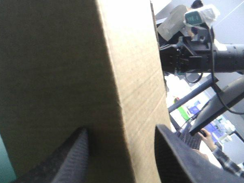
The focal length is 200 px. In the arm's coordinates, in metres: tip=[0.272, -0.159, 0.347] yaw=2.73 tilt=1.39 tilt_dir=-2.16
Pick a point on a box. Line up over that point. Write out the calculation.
Box: at (51, 61)
Spot straight below the gripper: (121, 140)
Error right in the image ≈ -0.057 m
Error up in the image ≈ 0.021 m
Image right, in the arm's axes = (cos(yaw), sin(yaw)) = (cos(2.73), sin(2.73)) = (-0.916, 0.400)
Image up, in the arm's axes = (-sin(yaw), cos(yaw)) = (-0.400, -0.916)
Move = error right × image right + error up × image up = -0.057 × (-0.916, 0.400) + 0.021 × (-0.400, -0.916) = (0.044, -0.042) m
Goal = tip + move = (0.272, -0.159) + (0.044, -0.042) = (0.316, -0.201) m
Distance to move = √(0.044² + (-0.042)²) = 0.061 m
Lined up to begin with (within 0.02 m)? 0.061 ≥ 0.02, so no
